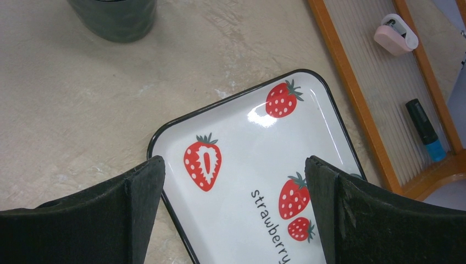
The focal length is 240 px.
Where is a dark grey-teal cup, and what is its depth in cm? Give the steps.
Position in the image: (118, 19)
Endpoints: (82, 21), (153, 21)
Size in pixels = 153 − 82 = 71 px
Actual size ≈ 7.3 cm
Distance from the camera = focal length × actual size / size in pixels = 240 × 7.3 / 71 = 24.7 cm
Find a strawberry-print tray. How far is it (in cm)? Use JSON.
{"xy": [235, 148], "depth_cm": 30.5}
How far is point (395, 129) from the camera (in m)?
0.387
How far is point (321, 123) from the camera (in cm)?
34.7
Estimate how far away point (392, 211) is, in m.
0.067
